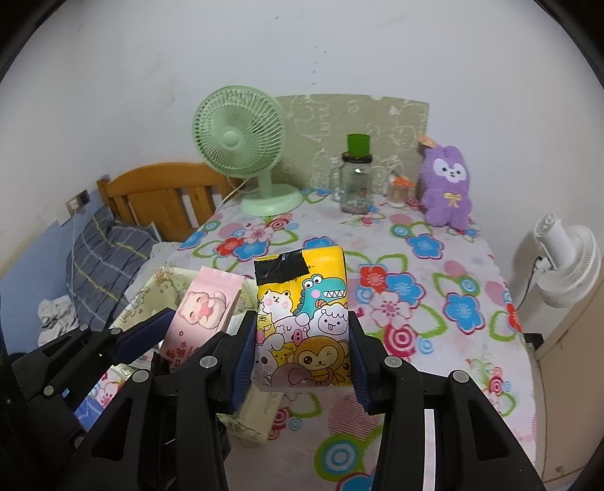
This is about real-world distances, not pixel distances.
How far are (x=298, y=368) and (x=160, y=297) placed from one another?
25.7cm

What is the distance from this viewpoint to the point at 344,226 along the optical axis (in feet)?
1.64

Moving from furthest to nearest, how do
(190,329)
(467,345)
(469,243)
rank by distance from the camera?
(469,243) > (467,345) > (190,329)

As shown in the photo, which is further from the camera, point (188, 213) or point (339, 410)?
point (188, 213)

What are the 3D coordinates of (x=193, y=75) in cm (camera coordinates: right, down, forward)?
(-33.9, -58.5, 51.1)

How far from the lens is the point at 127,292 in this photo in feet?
1.71

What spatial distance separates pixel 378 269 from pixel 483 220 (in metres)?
0.49

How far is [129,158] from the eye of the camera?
77.7cm

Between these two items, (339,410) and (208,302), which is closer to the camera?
(208,302)

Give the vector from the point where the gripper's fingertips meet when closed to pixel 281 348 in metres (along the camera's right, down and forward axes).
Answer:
(-0.010, 0.005, -0.028)

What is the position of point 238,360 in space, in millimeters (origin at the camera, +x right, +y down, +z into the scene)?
(-23, 38, 79)

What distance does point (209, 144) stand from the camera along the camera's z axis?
43.1cm

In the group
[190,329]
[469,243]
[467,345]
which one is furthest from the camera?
[469,243]

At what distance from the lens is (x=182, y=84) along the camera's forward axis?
53.4cm

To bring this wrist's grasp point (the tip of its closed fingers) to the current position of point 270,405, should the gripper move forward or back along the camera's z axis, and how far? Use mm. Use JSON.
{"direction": "forward", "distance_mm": 50}

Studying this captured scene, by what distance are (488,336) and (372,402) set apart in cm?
32.8

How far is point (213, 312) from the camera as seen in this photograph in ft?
0.45

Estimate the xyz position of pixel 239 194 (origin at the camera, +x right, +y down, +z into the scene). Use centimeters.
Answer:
(-18.7, -19.8, 68.7)

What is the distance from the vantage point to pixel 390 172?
1.903 ft

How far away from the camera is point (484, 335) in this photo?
25.2 centimetres

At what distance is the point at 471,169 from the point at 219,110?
64.9 cm

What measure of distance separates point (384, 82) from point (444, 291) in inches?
19.90

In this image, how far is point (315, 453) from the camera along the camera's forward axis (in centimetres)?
17.8

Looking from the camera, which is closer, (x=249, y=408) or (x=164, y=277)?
(x=249, y=408)

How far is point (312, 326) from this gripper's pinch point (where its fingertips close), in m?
0.03

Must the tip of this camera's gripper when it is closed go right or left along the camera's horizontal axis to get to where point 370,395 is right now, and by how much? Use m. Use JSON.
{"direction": "right", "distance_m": 0.022}

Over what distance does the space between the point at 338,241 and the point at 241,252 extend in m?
0.20
